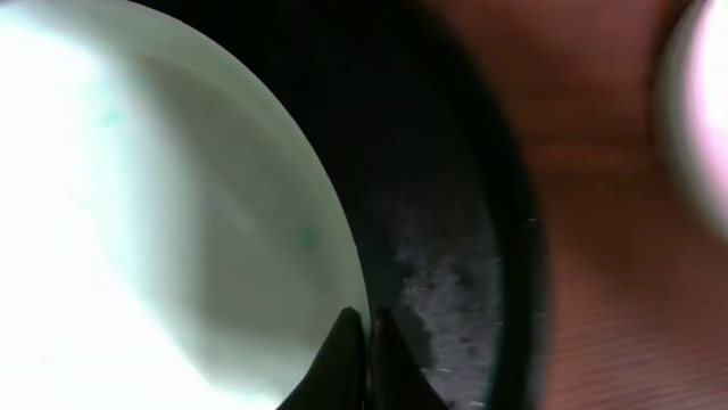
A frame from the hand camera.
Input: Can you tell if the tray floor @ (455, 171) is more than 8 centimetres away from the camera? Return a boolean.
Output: True
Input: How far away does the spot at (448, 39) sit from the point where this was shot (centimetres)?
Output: Somewhere near 18.3 centimetres.
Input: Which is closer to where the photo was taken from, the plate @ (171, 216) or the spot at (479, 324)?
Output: The plate @ (171, 216) is closer.
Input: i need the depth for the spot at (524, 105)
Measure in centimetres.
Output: I'd say 19.4 centimetres.
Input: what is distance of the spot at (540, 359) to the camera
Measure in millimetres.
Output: That's 189 millimetres.
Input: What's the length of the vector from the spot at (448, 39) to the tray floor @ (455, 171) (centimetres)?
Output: It comes to 6.6 centimetres.
